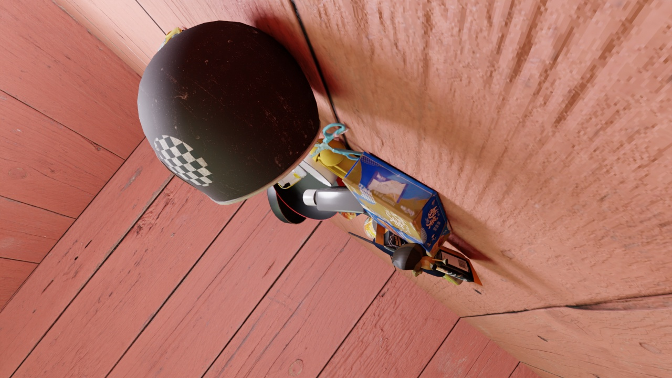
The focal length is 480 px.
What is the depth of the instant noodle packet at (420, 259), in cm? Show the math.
Edge pixels: (372, 241), (480, 282)
Physical size ~ 24.1 cm
Apparent size = sqrt((480 - 372)**2 + (282 - 241)**2) = 116 px
Depth = focal length * physical size / apparent size = 480 * 24.1 / 116 = 99.7 cm
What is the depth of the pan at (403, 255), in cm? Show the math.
Edge pixels: (349, 232), (445, 274)
Physical size ~ 27.9 cm
Apparent size = sqrt((445 - 349)**2 + (274 - 232)**2) = 105 px
Depth = focal length * physical size / apparent size = 480 * 27.9 / 105 = 127.5 cm
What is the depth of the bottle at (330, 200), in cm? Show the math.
Edge pixels: (302, 200), (360, 204)
Physical size ~ 12.5 cm
Apparent size = sqrt((360 - 302)**2 + (204 - 200)**2) = 58 px
Depth = focal length * physical size / apparent size = 480 * 12.5 / 58 = 103.4 cm
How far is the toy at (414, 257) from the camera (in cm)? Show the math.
Edge pixels: (392, 263), (445, 273)
Physical size ~ 9.3 cm
Apparent size = sqrt((445 - 392)**2 + (273 - 263)**2) = 54 px
Depth = focal length * physical size / apparent size = 480 * 9.3 / 54 = 82.7 cm
